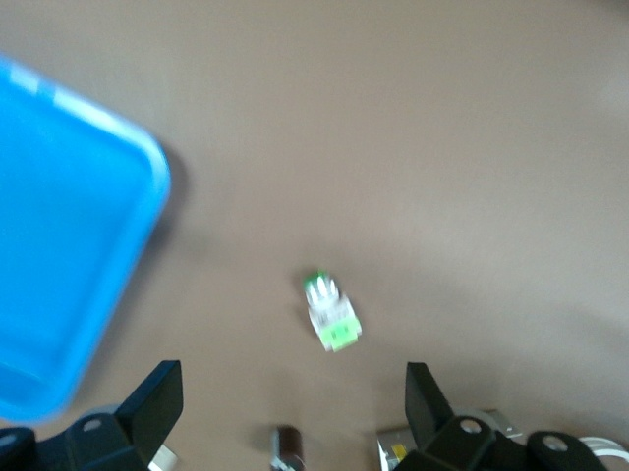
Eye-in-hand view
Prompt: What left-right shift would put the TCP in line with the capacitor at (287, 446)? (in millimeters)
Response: 17 mm left.

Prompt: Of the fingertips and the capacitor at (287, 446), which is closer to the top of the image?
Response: The fingertips.

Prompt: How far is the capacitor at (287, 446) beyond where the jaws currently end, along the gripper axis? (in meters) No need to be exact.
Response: 0.16 m.

